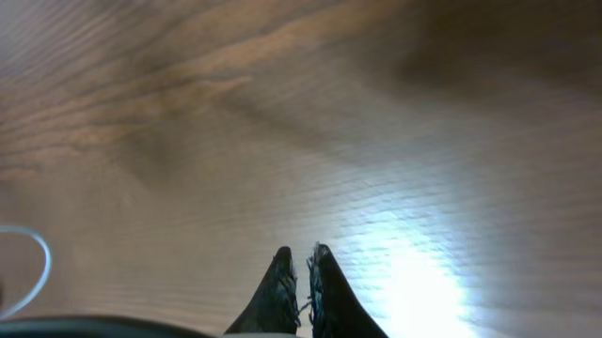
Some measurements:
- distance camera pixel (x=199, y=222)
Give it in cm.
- About 23.6 cm.
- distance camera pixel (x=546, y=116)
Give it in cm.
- About 13.4 cm.
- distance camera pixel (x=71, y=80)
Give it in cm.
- About 25.9 cm.
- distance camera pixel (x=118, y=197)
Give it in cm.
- About 26.9 cm.
